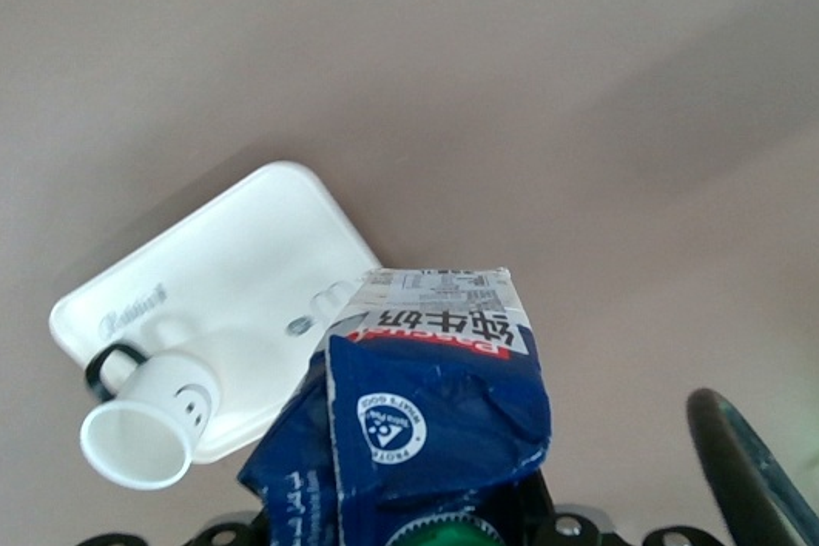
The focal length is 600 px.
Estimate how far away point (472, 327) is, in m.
0.18
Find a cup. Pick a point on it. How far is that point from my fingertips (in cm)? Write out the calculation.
Where the fingertips would meet: pixel (419, 472), depth ≈ 16.4 cm
Cup: pixel (141, 437), depth ≈ 56.0 cm
Forward = object depth − fingertip depth = 56.0 − 16.4 = 39.6 cm
Right of the fingertips ≈ -29.0 cm
Down from the fingertips ≈ 11.2 cm
Distance = √(forward² + right² + down²) = √(39.6² + (-29.0)² + 11.2²) = 50.3 cm
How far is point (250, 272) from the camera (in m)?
0.54
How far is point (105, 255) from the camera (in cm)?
53.9
